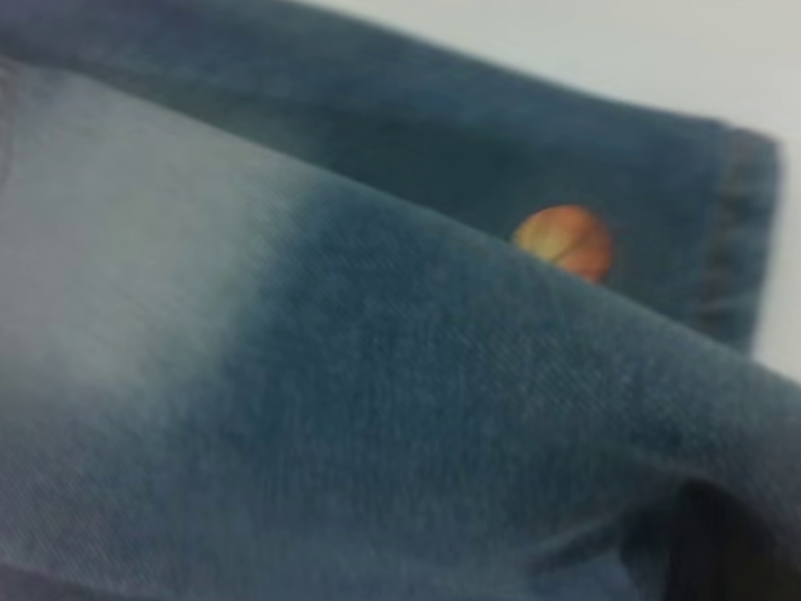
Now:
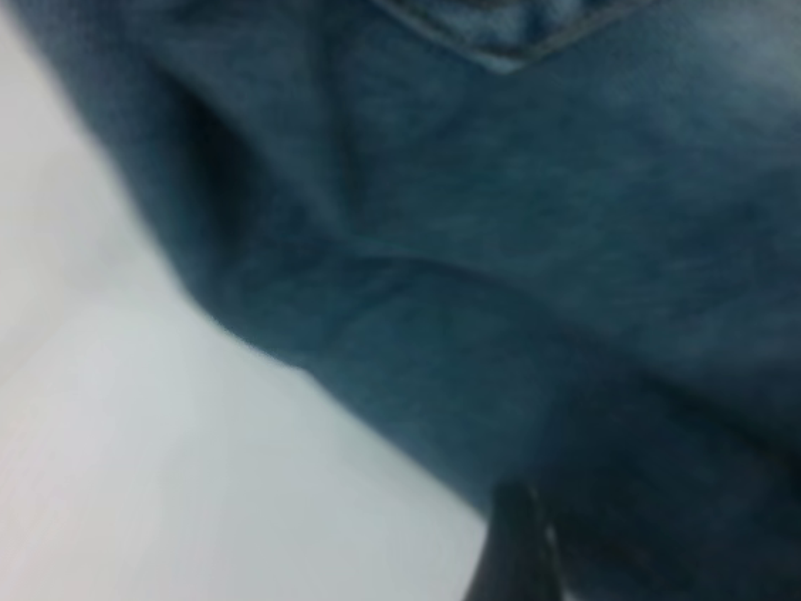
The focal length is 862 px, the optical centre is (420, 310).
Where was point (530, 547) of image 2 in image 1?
on the gripper
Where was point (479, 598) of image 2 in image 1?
on the gripper
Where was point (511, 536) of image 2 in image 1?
on the gripper
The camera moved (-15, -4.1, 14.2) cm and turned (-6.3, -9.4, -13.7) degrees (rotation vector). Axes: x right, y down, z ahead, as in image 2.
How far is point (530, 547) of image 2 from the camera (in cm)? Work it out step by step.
In image 1: it moves with the camera, so can't triangulate
Depth ≈ 10.4 cm
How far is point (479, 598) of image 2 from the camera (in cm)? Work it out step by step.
In image 1: it moves with the camera, so can't triangulate
Depth ≈ 9.3 cm
